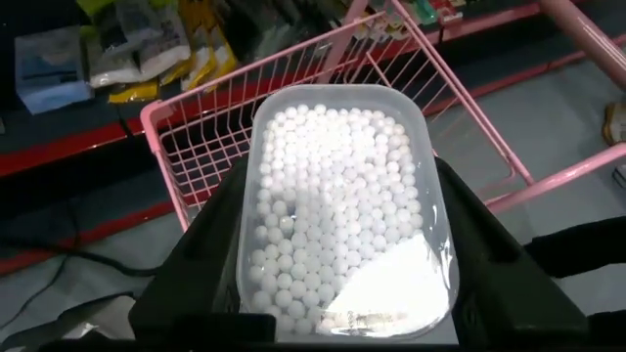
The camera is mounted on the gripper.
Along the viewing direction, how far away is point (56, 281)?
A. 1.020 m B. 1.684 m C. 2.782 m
A
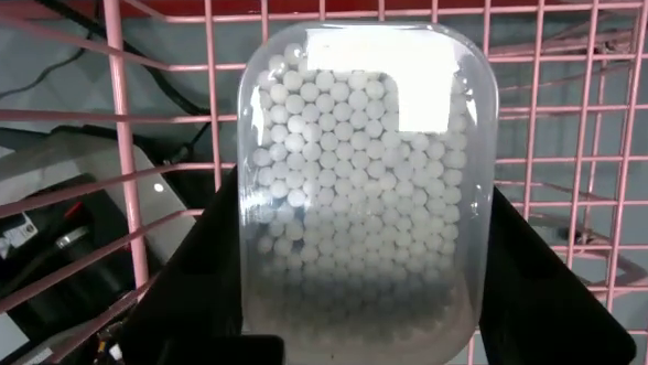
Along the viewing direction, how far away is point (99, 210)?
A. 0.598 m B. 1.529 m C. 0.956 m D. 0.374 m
A
